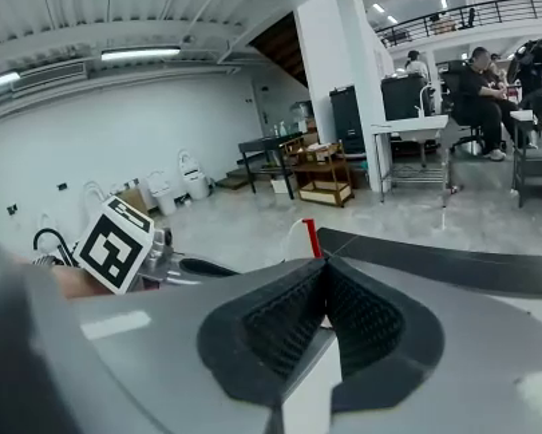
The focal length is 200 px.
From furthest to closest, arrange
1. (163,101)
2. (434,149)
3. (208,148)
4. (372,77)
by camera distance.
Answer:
(208,148)
(163,101)
(434,149)
(372,77)

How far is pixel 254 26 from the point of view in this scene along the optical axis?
2261 mm

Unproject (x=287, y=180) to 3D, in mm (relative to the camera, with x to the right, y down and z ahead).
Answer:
(200, -475, 2645)

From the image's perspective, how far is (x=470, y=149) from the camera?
1523 mm

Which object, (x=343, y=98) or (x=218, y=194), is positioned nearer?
(x=343, y=98)

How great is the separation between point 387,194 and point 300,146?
4.288ft

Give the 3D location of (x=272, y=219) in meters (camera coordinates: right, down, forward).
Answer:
(0.014, 0.025, 2.478)

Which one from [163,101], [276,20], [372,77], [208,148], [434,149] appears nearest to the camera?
[372,77]

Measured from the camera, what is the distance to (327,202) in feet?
7.66

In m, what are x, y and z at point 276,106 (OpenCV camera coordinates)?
(0.026, -2.771, 4.705)

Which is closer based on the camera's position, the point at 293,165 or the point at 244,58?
the point at 293,165

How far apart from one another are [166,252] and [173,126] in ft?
15.17

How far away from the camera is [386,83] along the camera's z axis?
1735mm

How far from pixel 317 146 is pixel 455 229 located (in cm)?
160.3

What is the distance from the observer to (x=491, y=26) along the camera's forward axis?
1652mm

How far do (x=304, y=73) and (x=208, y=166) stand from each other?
2.97 m

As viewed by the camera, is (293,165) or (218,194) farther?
(218,194)

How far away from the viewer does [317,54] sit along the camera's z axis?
2142 millimetres

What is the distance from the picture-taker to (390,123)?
1662mm

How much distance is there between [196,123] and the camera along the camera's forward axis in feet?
13.91

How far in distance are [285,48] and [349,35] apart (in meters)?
1.97

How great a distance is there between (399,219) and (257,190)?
2486mm

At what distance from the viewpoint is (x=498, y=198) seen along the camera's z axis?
1114mm
